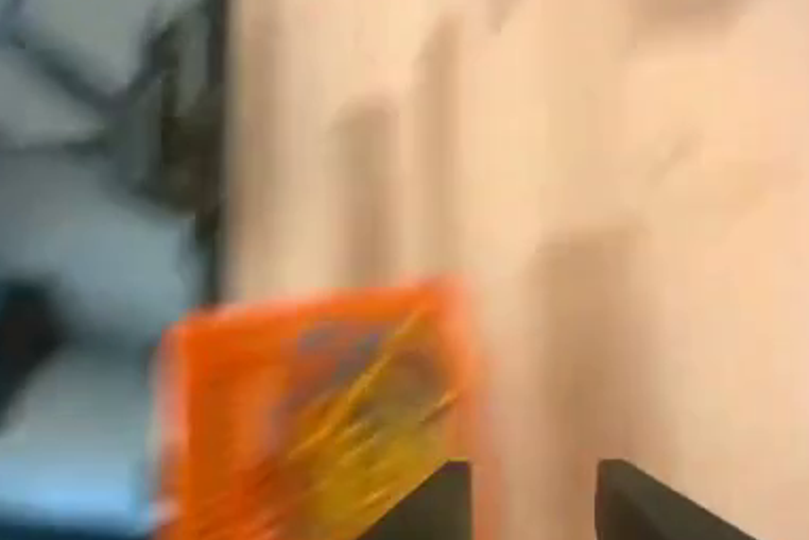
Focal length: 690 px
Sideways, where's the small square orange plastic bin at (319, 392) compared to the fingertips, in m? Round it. left by 0.07 m
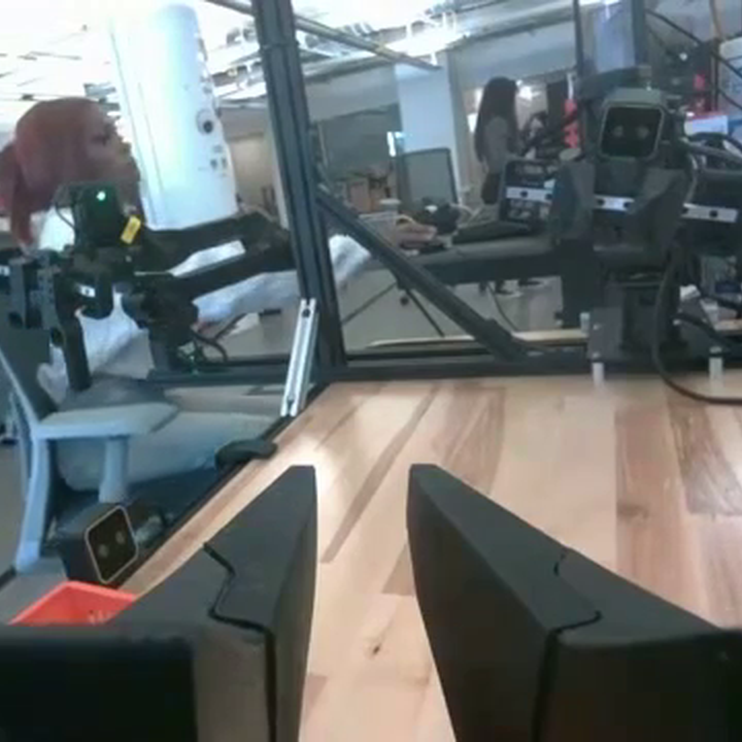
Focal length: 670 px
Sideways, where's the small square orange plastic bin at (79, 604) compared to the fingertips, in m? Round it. left by 0.13 m
